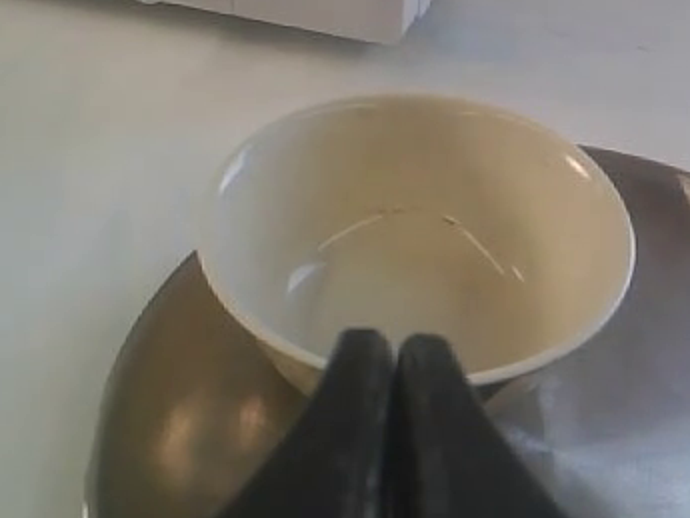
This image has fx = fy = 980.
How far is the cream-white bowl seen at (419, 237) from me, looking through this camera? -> Depth: 13.6 inches.
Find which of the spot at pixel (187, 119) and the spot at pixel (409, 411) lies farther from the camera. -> The spot at pixel (187, 119).
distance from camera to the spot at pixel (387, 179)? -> Maybe 13.5 inches.
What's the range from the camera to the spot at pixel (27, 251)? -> It's 13.8 inches away.
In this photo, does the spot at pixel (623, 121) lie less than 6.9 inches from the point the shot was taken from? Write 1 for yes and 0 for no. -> 0
